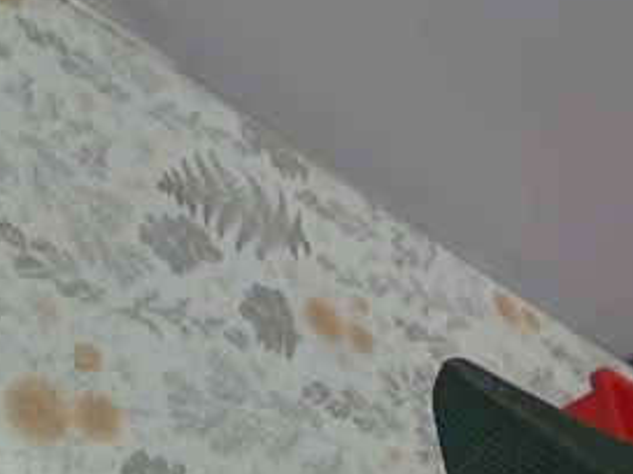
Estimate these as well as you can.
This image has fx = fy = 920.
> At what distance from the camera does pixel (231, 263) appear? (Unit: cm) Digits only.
68.9
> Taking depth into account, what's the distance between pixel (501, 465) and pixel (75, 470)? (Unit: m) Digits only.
0.411
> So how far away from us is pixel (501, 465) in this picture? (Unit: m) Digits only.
0.123
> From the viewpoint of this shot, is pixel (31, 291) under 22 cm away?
No.
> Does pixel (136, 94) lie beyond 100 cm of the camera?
No.
